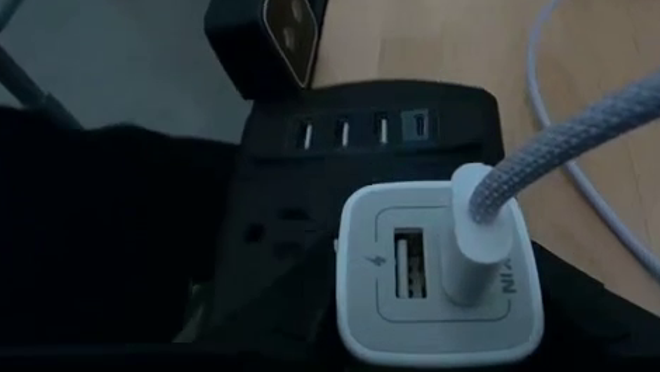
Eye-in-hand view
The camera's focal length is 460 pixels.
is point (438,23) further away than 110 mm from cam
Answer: Yes.
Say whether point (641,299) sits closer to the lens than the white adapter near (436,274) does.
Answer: No.
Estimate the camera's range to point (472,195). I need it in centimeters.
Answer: Looks like 6.6 cm.
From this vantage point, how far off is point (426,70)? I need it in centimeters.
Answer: 19.8 cm from the camera.
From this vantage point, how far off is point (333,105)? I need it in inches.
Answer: Roughly 7.1 in from the viewpoint.
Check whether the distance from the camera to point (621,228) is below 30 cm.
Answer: Yes.
